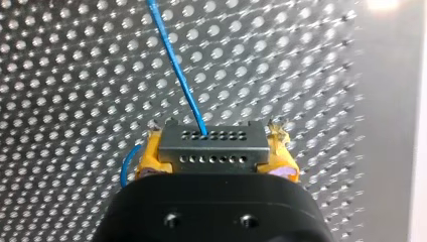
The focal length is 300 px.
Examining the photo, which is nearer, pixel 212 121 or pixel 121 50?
pixel 121 50

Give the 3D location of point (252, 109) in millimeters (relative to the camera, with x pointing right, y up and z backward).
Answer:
(41, 22, -329)

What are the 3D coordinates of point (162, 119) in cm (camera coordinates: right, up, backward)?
(-5.7, 1.1, -33.4)

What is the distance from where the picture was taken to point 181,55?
320 millimetres

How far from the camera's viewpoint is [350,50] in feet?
0.963

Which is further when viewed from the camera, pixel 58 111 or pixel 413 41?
pixel 58 111

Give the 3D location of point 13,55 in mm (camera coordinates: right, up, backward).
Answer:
(-212, 77, -320)

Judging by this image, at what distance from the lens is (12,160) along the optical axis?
14.65 inches

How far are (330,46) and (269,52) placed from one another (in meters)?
0.058

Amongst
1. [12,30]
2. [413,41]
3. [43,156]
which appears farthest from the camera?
[43,156]

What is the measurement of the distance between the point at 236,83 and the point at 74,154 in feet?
0.683

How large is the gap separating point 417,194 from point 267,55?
0.232m

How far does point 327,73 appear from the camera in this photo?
30.4 cm

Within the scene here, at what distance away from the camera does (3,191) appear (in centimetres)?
39.2

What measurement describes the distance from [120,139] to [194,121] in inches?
3.48

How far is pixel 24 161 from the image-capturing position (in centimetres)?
36.9

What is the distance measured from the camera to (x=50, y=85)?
12.91 inches

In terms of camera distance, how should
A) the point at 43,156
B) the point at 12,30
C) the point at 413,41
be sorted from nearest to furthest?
1. the point at 413,41
2. the point at 12,30
3. the point at 43,156

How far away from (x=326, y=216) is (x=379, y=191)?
6.5 cm

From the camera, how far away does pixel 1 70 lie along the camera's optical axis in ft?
1.075

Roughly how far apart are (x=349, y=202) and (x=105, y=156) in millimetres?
288

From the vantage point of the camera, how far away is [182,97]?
324mm
